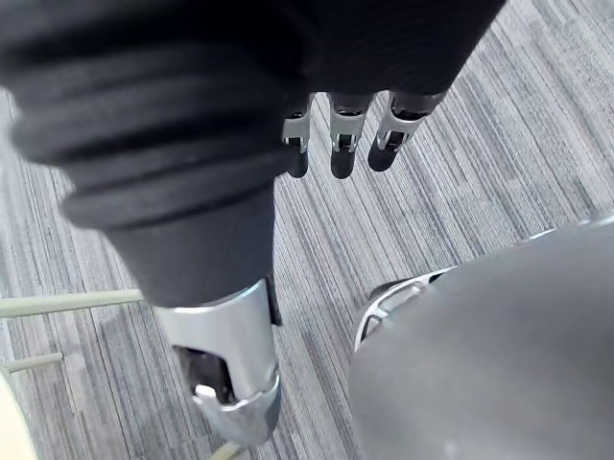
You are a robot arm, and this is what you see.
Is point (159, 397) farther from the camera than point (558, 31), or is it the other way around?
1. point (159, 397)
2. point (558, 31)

1

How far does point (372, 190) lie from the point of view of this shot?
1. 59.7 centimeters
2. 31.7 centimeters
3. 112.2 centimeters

1

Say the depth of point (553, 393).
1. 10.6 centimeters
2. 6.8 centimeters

2

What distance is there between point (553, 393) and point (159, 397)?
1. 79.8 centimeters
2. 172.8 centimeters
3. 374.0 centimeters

1

